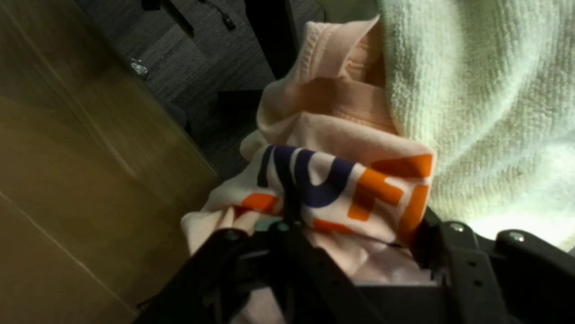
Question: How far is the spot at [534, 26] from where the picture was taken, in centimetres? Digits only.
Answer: 12.9

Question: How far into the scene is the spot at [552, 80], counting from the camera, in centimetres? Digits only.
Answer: 13.2

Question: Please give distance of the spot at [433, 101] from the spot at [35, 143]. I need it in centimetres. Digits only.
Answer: 49.1

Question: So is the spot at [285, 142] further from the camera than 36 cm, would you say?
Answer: No.

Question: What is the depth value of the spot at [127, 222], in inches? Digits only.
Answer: 15.9

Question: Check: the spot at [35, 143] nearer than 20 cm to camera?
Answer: No.

